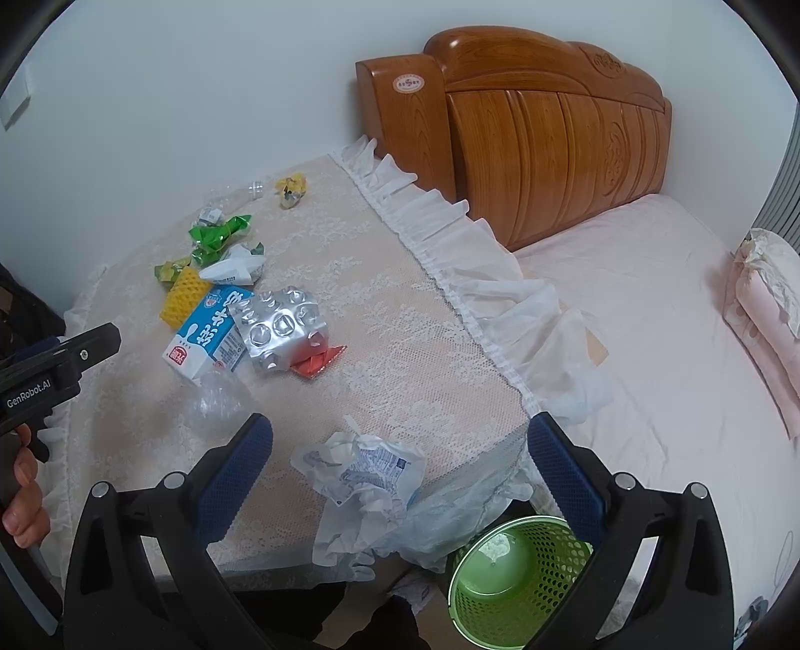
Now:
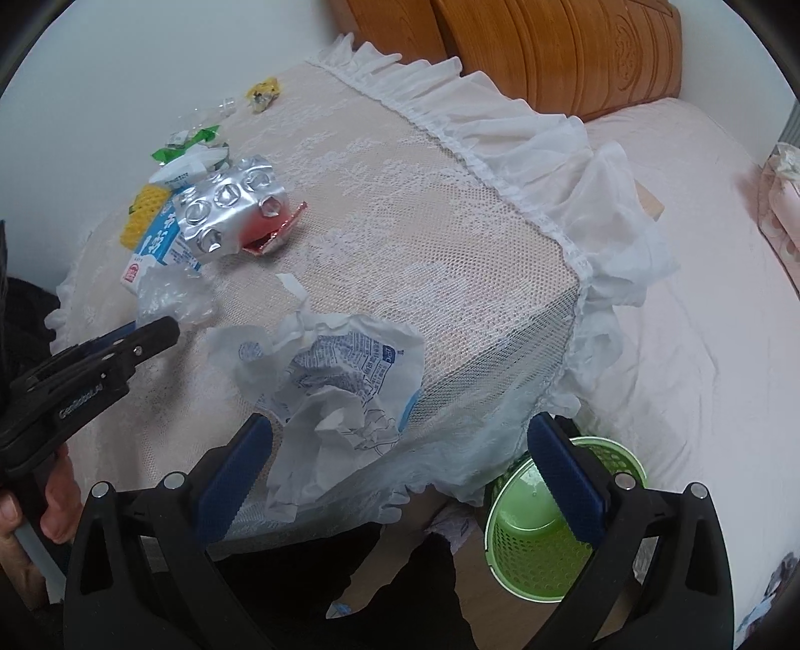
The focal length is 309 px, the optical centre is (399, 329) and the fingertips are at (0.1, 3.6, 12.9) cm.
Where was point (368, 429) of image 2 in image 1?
[393, 510]
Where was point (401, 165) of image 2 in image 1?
[413, 312]
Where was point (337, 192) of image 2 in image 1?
[363, 328]
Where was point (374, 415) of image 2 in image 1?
[396, 502]
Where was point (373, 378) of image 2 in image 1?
[390, 478]
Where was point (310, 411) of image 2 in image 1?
[353, 497]
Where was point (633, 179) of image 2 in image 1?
[586, 334]
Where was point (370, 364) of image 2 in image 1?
[388, 468]
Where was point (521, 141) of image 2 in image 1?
[506, 303]
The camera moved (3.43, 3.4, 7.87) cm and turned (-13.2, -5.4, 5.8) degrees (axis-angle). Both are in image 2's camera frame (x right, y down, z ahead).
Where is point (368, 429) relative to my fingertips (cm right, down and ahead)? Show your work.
Match in image 1: (393, 510)
Lens distortion: significant, but it mostly cancels in the depth
Without the rotation = (393, 510) rotated by (13.2, 5.4, -5.8) degrees = (435, 423)
Parallax in x = 435 - 368 = 67 px
Pixels from centre = 435 - 399 = 36 px
Depth = (focal length × move right - pixels from centre × move ahead) / parallax = (309 × 3.43 - 36 × 7.87) / 67 = (1059.87 - 283.32) / 67 = 776.55 / 67 = 11.6 cm
Right of the camera ≈ -1.2 cm
Down from the camera ≈ 3.9 cm
Offset = (right, down, depth) - fingertips = (-1.2, 3.9, 11.6) - (0.1, 3.6, 12.9) = (-1.3, 0.3, -1.3) cm
Would the fingertips close on that exact spot? yes
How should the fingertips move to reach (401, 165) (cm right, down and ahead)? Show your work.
Match in image 1: (413, 312)
Lens distortion: too large to triangulate
Estimated depth ≈ 20.0 cm
Right of the camera ≈ 0.1 cm
Down from the camera ≈ -11.8 cm
Offset = (right, down, depth) - fingertips = (0.1, -11.8, 20.0) - (0.1, 3.6, 12.9) = (0.0, -15.4, 7.1) cm
Would the fingertips close on that exact spot? no
